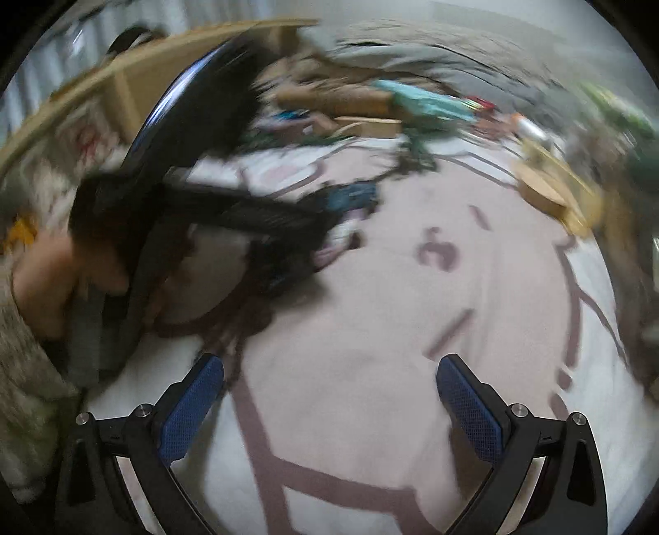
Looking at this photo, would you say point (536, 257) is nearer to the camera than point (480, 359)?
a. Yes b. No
b
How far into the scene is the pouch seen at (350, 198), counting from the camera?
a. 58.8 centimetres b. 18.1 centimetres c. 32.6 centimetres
b
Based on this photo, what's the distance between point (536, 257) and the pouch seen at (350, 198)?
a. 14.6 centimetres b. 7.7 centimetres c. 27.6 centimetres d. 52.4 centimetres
a
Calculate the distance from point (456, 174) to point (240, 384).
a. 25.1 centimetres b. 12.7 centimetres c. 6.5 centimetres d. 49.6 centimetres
a
